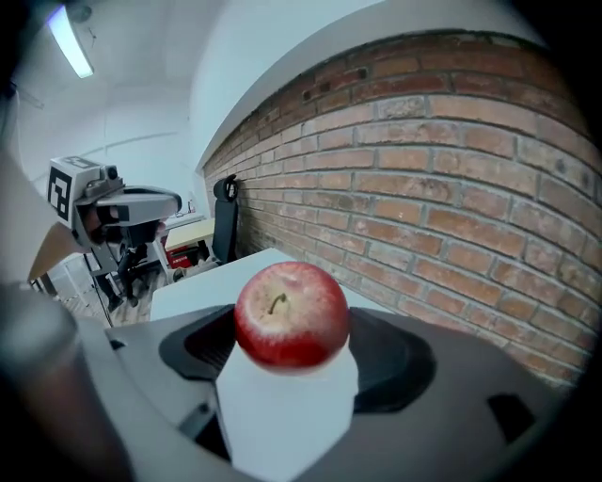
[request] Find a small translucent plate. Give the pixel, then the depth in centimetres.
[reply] There isn't a small translucent plate in this view.
[request] how far the round red apple located at (293, 315) from the point at (245, 315)
Reply in plain English.
[reply] Straight-line distance, the round red apple located at (293, 315) to the point at (245, 315): 2.7 cm.
[request] Tell me the distance between the camera and the point at (370, 186). Use a full sentence.
[reply] The distance between the lens and the point at (370, 186) is 31.7 cm.
[request] Say how far the point at (368, 168) is from the point at (255, 313). Use a full sentence.
[reply] The point at (368, 168) and the point at (255, 313) sit about 37.6 cm from each other.
